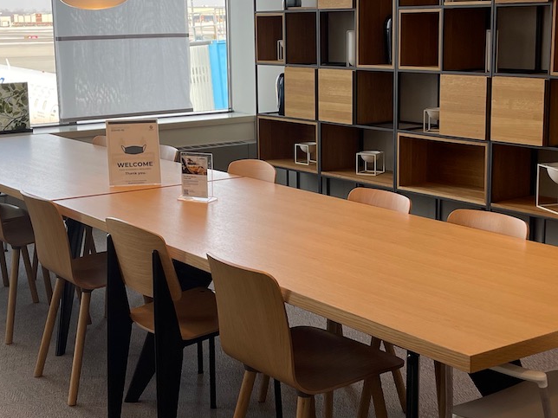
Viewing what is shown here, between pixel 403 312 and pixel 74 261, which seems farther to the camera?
pixel 74 261

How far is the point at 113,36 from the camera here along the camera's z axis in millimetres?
7257

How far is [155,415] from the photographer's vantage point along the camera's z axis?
3567 millimetres

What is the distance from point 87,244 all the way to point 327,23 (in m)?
2.74

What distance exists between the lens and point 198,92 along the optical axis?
792 centimetres

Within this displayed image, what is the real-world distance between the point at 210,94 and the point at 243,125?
45cm

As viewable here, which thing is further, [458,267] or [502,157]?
[502,157]

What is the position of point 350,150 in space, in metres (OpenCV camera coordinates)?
(0.51, -0.42, 6.86)

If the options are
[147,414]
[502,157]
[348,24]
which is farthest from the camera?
[348,24]

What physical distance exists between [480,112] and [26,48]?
11.3ft

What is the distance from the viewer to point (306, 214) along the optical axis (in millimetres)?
3572

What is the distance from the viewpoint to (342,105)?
6.45m

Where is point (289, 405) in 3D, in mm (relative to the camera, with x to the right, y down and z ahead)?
(41, 747, 3631)

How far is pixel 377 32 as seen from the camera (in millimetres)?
6312

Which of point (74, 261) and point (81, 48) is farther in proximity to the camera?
point (81, 48)

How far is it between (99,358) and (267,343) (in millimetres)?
1836

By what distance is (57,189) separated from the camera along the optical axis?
4127 mm

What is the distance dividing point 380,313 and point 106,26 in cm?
540

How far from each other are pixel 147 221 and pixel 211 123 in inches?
165

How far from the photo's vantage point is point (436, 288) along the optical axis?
8.31 ft

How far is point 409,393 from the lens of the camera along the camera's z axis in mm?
2319

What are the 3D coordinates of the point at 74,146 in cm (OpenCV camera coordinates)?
(-120, -37, 559)

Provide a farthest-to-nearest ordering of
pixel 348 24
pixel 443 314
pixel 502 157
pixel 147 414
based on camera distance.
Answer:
pixel 348 24 > pixel 502 157 > pixel 147 414 > pixel 443 314
